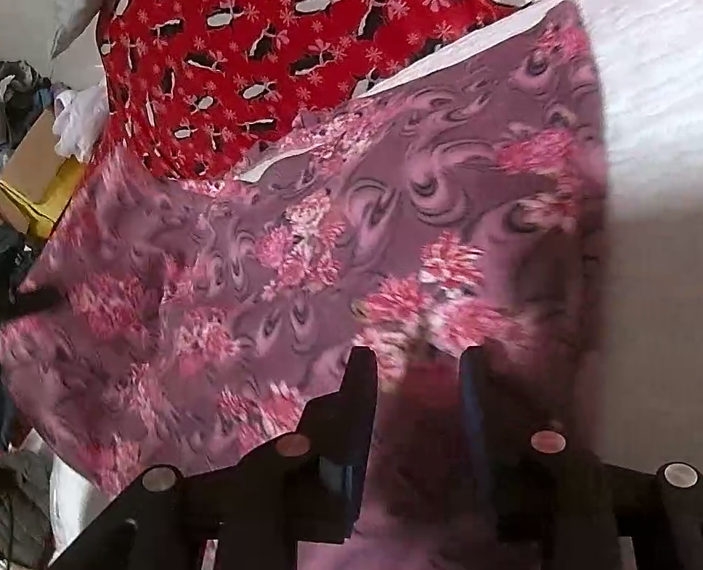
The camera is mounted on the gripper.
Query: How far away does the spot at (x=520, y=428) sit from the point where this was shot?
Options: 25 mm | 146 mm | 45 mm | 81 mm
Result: 81 mm
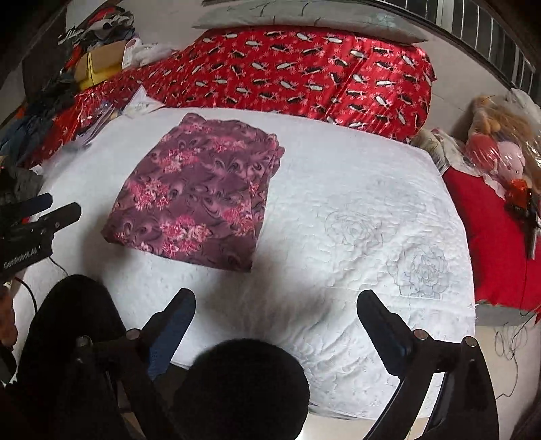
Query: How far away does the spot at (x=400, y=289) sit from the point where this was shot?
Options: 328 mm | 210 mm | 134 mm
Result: 210 mm
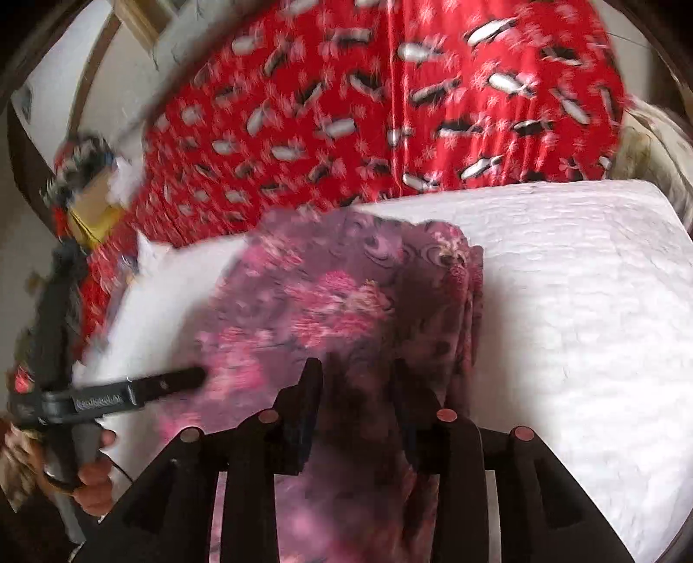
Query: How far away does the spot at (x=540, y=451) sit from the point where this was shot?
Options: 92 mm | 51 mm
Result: 51 mm
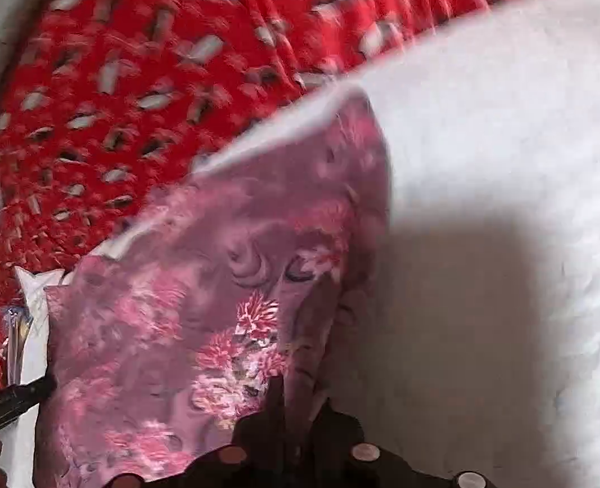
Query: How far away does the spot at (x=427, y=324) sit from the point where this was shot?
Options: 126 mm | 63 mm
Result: 126 mm
